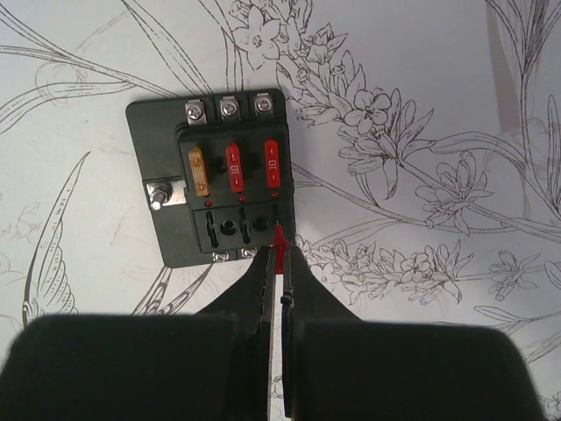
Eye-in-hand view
<question>Which is the closer of the two, the spot at pixel (403, 190) or the spot at pixel (86, 375)?</question>
<answer>The spot at pixel (86, 375).</answer>
<question>Distance to the spot at pixel (498, 111) exceeds distance to the spot at pixel (42, 83) by how much?</question>
<answer>About 1.2 inches.</answer>
<question>Measure the spot at pixel (86, 375) to the spot at pixel (42, 83), straight line.</question>
<answer>About 6.2 inches.</answer>
<question>In three-dimensional space, how far apart are the spot at pixel (70, 280) and the spot at pixel (403, 190)?</question>
<answer>About 7.4 inches.</answer>
<question>Tell which is farther away: the spot at pixel (522, 320) or the spot at pixel (70, 280).</question>
<answer>The spot at pixel (522, 320).</answer>
<question>Report the depth value at the spot at pixel (496, 221).</question>
<answer>About 8.1 inches.</answer>
